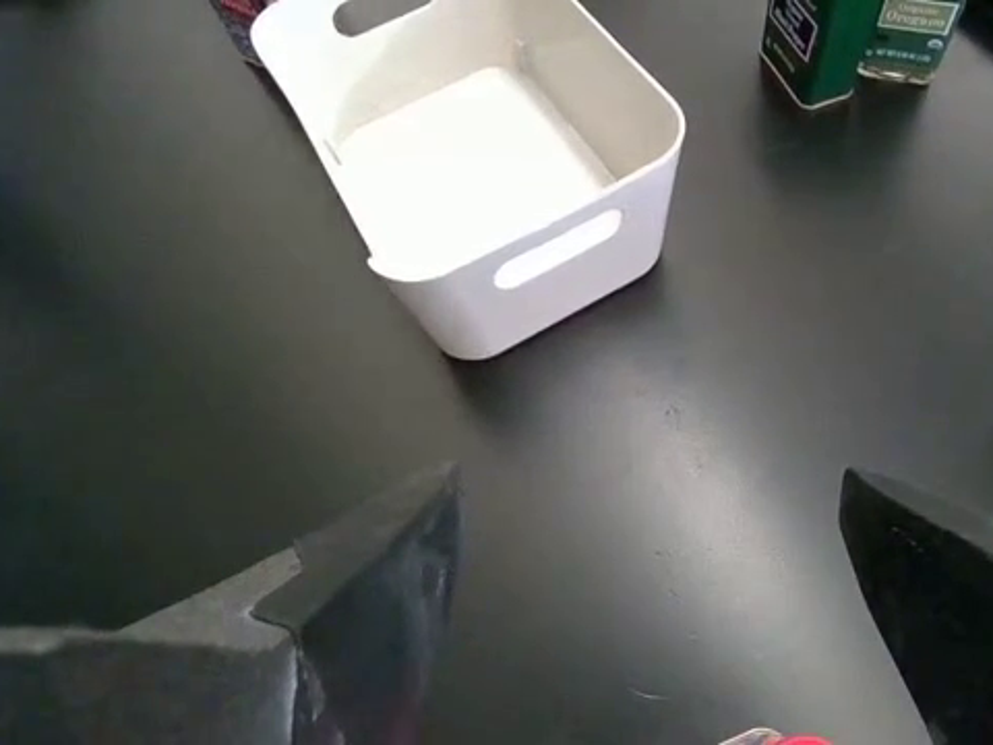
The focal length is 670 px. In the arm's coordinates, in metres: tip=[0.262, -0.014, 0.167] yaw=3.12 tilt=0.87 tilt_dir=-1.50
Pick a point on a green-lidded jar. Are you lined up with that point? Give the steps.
Green-lidded jar: pixel (900, 52)
Spot straight below the gripper: (670, 635)
Gap right in the picture ≈ 0.142 m
Gap up in the picture ≈ 0.291 m
Picture right, in the arm's axes = (cos(yaw), sin(yaw)) = (cos(3.12), sin(3.12)) = (-1.000, 0.022)
Picture up, in the arm's axes = (-sin(yaw), cos(yaw)) = (-0.022, -1.000)
Move = gap right · picture right + gap up · picture up = 0.142 · (-1.000, 0.022) + 0.291 · (-0.022, -1.000) = (-0.148, -0.288) m
Goal = tip + move = (0.262, -0.014) + (-0.148, -0.288) = (0.114, -0.302) m
Distance to move = √((-0.148)² + (-0.288)²) = 0.324 m
Lined up (within 0.02 m)? 0.324 ≥ 0.02, so no
